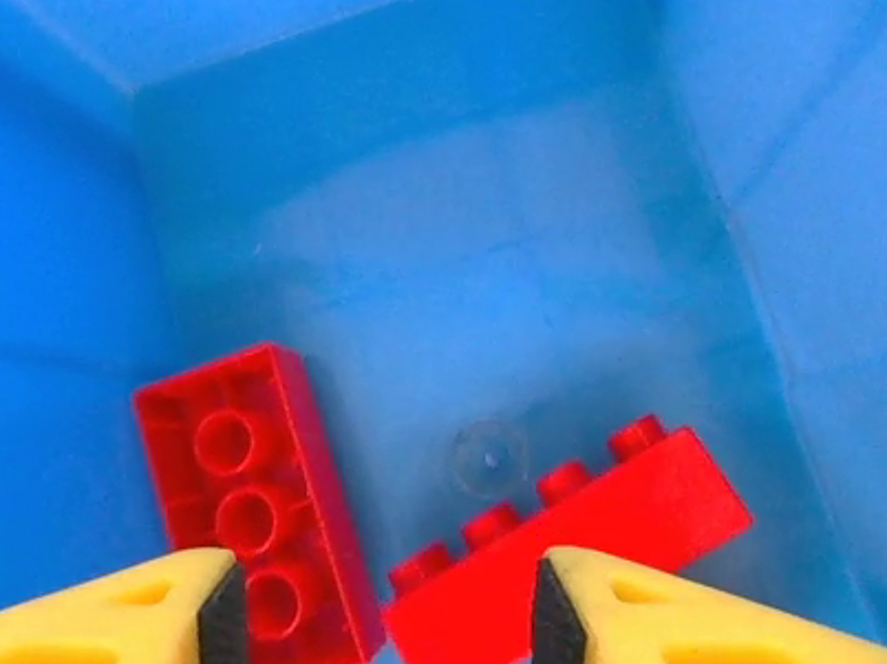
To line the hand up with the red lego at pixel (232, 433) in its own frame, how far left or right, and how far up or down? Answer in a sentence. Aligning the claw with the red lego at pixel (232, 433) in the gripper frame takes 31 millimetres left and 34 millimetres down.
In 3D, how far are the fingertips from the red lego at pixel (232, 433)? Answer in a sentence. The straight-line distance between the gripper tips and the red lego at pixel (232, 433) is 86 millimetres.
